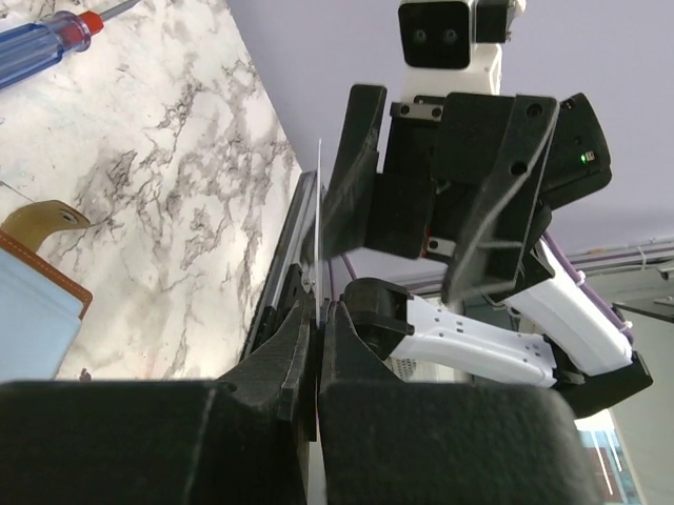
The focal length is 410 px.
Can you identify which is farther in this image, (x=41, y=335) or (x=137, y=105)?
(x=137, y=105)

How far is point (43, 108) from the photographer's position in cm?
25.2

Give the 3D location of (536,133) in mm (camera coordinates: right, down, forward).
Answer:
(96, -61, 200)

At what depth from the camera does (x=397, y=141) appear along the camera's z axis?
26.4cm

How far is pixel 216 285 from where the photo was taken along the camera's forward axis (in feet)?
1.302

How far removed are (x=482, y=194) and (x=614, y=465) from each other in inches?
113.18

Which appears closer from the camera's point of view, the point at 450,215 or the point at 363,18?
the point at 450,215

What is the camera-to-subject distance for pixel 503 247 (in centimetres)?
21.6

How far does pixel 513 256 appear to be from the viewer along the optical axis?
220 millimetres

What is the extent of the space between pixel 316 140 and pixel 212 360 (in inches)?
15.52

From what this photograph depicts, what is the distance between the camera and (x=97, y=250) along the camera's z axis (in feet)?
0.899

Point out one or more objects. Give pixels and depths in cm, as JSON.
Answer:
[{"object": "thin blue-handled screwdriver", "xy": [42, 36], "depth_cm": 23.9}]

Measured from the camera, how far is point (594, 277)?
0.741m

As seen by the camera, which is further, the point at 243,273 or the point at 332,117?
the point at 332,117

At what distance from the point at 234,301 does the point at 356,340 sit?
339mm

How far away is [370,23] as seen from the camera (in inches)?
20.79

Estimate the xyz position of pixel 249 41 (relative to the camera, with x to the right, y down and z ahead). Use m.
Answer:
(-0.121, -0.287, 0.543)

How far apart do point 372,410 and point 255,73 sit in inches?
23.60
